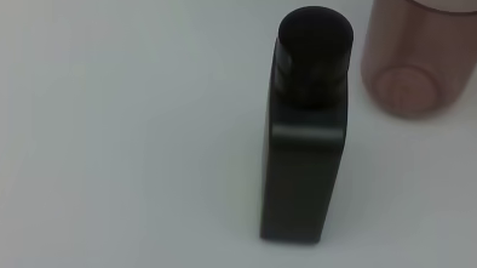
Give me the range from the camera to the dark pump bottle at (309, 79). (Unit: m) I'd estimate 0.301 meters.
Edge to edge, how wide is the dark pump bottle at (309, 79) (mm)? Maybe 34 millimeters.
